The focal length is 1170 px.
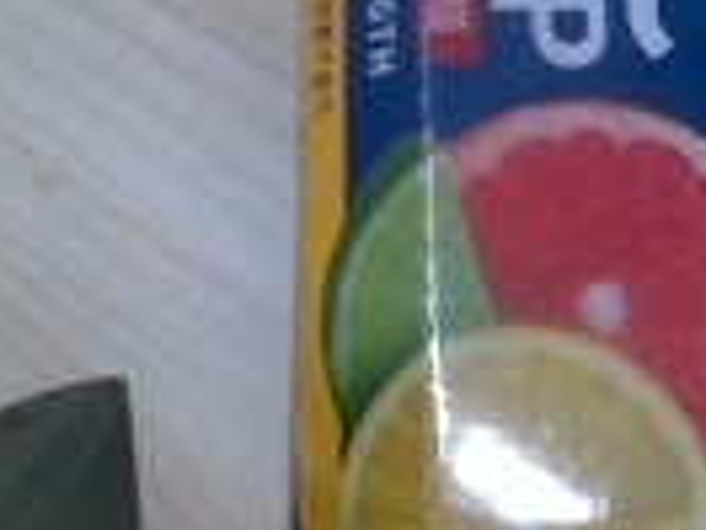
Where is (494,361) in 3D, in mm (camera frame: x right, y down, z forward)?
(11, 7, 88)

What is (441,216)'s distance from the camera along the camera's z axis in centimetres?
9.3

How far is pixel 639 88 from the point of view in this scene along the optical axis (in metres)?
0.095

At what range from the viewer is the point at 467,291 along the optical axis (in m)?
0.090

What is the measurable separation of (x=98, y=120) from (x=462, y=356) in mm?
89

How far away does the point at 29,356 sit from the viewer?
152 millimetres

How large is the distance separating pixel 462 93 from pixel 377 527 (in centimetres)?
3.6

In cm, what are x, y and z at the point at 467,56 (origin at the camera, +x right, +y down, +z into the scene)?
(1.0, -1.7, 9.7)

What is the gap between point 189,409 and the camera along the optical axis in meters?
0.146

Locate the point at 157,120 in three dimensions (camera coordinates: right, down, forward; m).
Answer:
(-0.025, -0.019, 0.161)

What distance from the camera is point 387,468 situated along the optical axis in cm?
8.7

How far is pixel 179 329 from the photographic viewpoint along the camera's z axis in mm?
150

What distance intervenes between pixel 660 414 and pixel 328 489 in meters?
0.026

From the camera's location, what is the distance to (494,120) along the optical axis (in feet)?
0.312

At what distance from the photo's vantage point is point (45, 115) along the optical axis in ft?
0.539
